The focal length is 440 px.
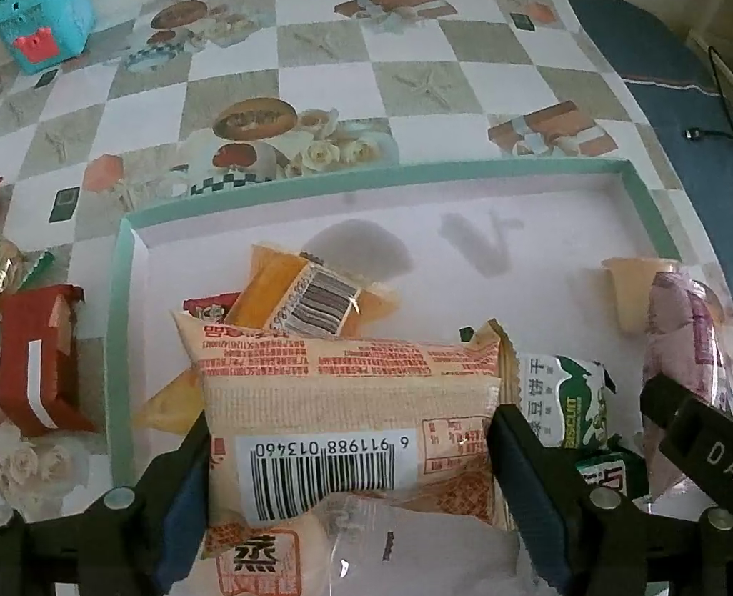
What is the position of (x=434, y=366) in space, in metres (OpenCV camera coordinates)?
(0.017, 0.017, 0.107)

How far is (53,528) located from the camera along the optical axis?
0.06 meters

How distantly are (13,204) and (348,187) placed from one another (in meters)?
0.23

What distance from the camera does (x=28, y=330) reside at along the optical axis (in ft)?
0.55

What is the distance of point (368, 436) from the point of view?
92mm

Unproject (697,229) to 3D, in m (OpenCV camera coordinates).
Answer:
(0.235, -0.049, 0.245)

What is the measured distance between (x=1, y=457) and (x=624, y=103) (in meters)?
0.49

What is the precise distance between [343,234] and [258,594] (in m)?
0.17

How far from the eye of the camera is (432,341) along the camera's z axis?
203mm

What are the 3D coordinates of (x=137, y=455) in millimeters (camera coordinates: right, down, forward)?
(-99, 69, 164)

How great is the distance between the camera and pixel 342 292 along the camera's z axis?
16.6cm

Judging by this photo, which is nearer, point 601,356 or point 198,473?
point 198,473

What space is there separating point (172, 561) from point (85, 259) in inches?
8.01

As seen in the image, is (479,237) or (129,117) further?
(129,117)

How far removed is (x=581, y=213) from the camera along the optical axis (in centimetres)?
23.7

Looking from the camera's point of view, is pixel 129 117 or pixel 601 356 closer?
pixel 601 356

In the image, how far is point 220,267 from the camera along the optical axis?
0.21m

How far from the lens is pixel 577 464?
0.16 metres

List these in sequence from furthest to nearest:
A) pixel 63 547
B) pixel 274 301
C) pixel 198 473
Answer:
pixel 274 301
pixel 198 473
pixel 63 547

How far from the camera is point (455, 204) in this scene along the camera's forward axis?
233 mm

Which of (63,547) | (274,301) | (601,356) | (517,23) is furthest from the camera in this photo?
(517,23)

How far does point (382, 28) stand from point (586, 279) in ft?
0.78

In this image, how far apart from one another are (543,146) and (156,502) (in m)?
0.28
